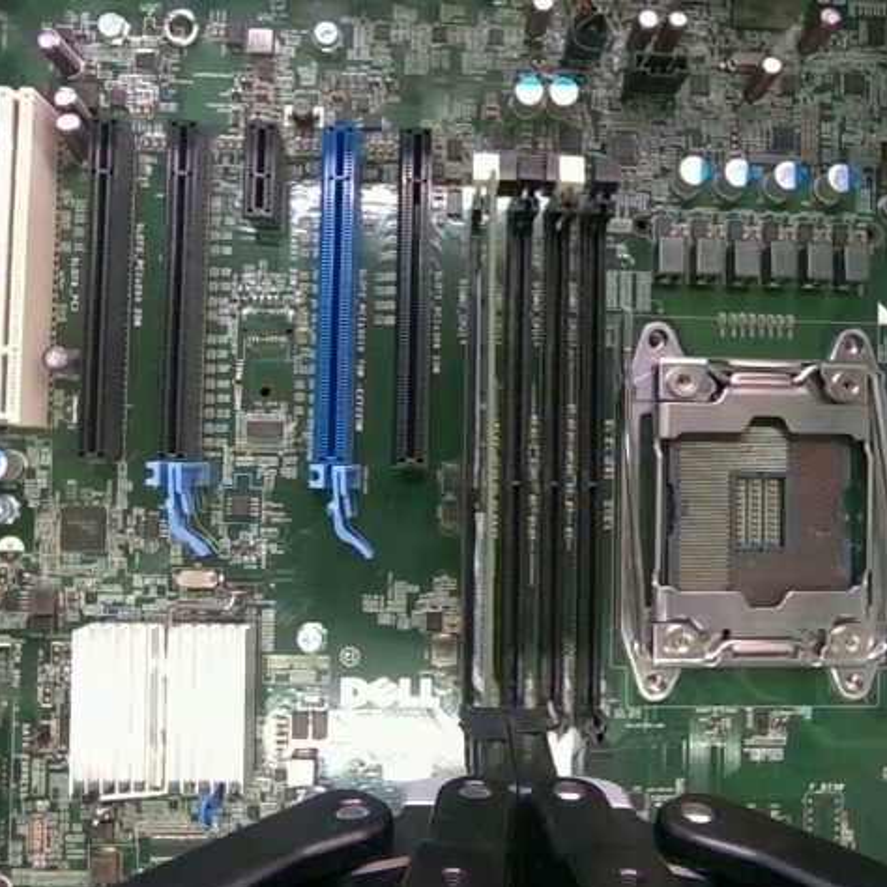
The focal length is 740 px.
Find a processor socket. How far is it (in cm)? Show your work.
Location: (768, 489)
Opposite edges: (766, 362), (766, 667)
Span in the image = 667 − 362 = 305 px
Real span ≈ 8.4 cm
Distance from the camera = focal length × real span ÷ span in the image = 740 × 8.4 ÷ 305 = 20.4 cm
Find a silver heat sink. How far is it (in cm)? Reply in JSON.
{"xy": [159, 708], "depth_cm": 18.8}
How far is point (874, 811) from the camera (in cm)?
20.5
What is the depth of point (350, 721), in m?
0.199
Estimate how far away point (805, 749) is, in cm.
20.5
